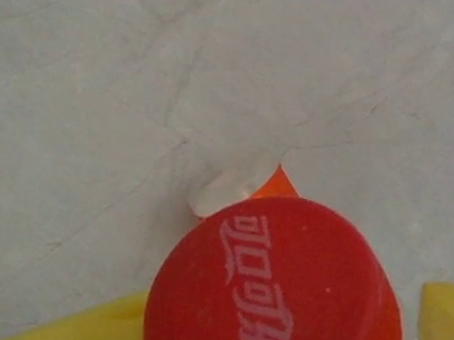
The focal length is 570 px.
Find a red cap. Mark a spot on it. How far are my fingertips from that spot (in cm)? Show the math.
Where the fingertips would meet: at (307, 312), depth ≈ 9.3 cm
Red cap: at (274, 316), depth ≈ 7.0 cm
Forward = object depth − fingertip depth = 7.0 − 9.3 = -2.3 cm
Right of the fingertips ≈ -0.4 cm
Down from the fingertips ≈ -0.8 cm
Straight-line distance = √(forward² + right² + down²) = √((-2.3)² + (-0.4)² + (-0.8)²) = 2.5 cm
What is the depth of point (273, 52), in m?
0.42
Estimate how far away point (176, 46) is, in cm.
37.5
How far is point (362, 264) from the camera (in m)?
0.08
